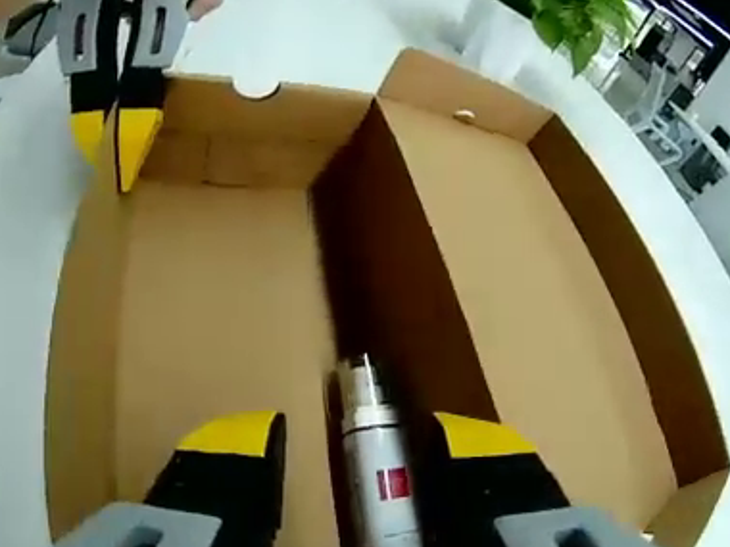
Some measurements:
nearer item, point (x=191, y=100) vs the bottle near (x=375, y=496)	bottle near (x=375, y=496)
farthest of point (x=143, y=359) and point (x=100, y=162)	point (x=143, y=359)
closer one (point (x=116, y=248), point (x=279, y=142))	point (x=116, y=248)
